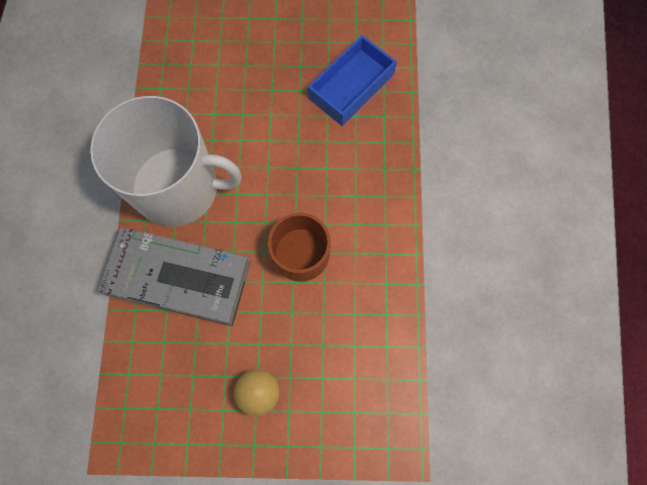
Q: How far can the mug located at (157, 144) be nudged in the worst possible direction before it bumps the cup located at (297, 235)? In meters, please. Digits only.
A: 0.053
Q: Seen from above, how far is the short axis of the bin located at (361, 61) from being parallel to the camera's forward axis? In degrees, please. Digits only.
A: 47
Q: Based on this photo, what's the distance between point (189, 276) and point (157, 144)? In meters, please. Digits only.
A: 0.145
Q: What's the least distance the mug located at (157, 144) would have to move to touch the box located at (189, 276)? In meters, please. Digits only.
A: 0.015
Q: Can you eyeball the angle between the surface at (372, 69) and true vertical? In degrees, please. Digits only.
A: 90
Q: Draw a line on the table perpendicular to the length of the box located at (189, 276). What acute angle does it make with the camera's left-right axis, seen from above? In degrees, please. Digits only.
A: 76
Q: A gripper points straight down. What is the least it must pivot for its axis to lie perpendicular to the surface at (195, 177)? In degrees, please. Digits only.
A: 88
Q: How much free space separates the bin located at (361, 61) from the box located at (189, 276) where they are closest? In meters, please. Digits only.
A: 0.174
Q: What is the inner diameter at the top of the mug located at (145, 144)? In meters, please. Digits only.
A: 0.090
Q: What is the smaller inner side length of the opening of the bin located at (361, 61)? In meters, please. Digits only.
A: 0.043
